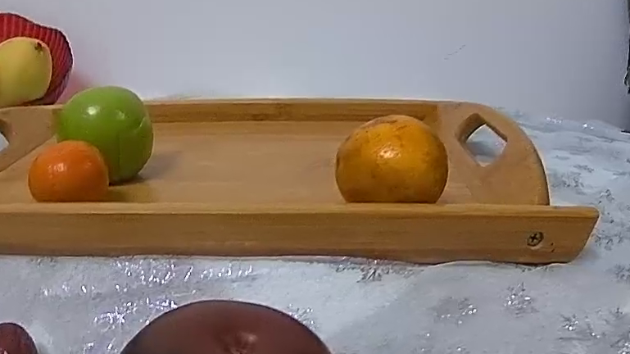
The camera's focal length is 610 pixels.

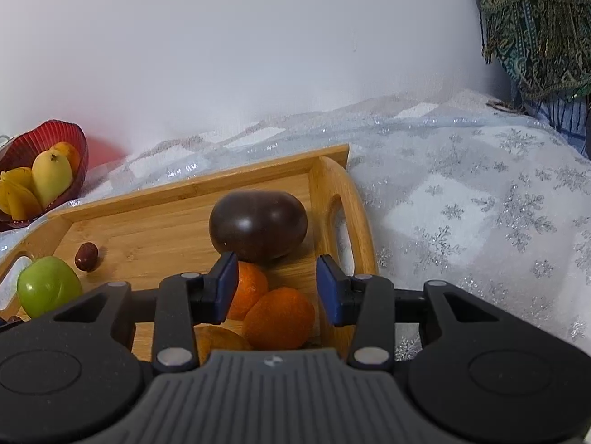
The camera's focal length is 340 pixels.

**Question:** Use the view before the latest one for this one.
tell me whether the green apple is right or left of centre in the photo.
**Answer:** Left

